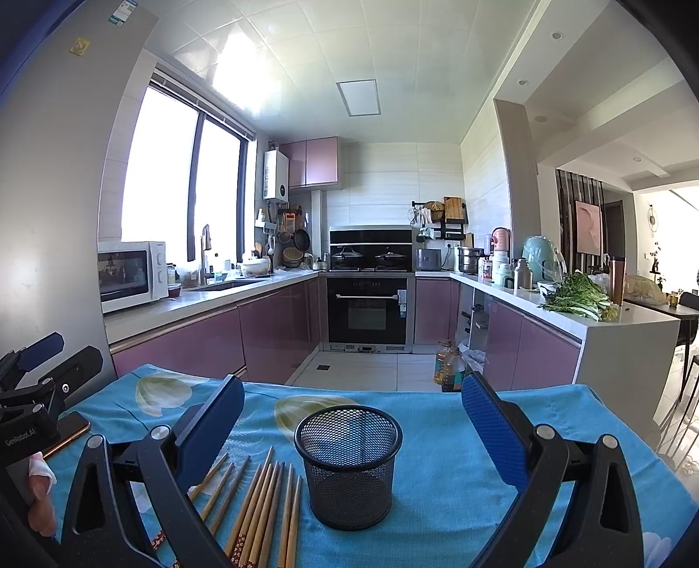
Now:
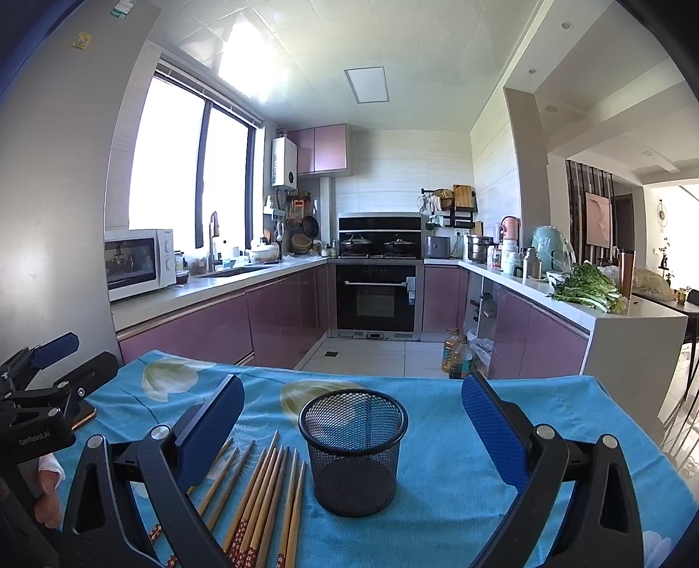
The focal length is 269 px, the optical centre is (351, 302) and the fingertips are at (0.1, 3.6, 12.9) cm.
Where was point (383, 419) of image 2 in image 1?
[378, 434]
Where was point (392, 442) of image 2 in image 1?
[387, 457]
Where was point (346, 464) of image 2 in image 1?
[342, 479]
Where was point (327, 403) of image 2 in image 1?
[322, 420]
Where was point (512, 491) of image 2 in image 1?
[510, 495]
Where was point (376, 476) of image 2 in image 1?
[372, 490]
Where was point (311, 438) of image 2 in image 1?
[307, 454]
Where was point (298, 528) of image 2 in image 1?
[296, 541]
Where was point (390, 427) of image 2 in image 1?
[385, 442]
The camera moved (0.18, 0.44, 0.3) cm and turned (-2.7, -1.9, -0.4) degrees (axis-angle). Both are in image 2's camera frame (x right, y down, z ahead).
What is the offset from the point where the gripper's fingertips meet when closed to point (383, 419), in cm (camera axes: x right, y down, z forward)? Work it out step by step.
Match in image 1: (378, 434)
Lens distortion: small
Corrected for the turn = (378, 434) rotated by (2.7, 1.9, 0.4) degrees = (385, 419)
Shift in x = 385 − 383 = 2 px, too small to triangulate
Estimated depth ≈ 22.6 cm
Right of the camera ≈ 2.9 cm
Down from the camera ≈ 10.6 cm
Offset = (right, down, depth) − fingertips = (2.9, 10.6, 22.6) − (0.1, 3.6, 12.9) = (2.8, 7.0, 9.7) cm
Between the fingers? no
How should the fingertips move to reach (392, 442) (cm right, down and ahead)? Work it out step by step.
Match in image 1: (387, 457)
Lens distortion: too large to triangulate
Estimated depth ≈ 17.0 cm
Right of the camera ≈ 2.9 cm
Down from the camera ≈ 9.9 cm
Offset = (right, down, depth) − fingertips = (2.9, 9.9, 17.0) − (0.1, 3.6, 12.9) = (2.8, 6.3, 4.1) cm
Between the fingers? no
